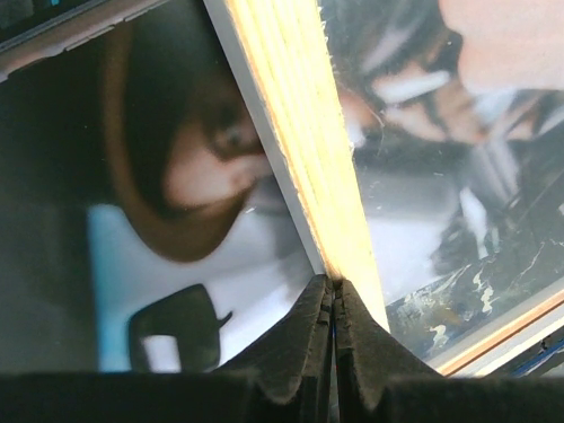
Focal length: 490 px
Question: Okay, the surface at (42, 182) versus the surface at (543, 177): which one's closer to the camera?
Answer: the surface at (42, 182)

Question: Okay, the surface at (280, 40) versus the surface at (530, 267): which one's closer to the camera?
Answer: the surface at (280, 40)

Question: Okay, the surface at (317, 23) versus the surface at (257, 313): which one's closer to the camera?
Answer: the surface at (317, 23)

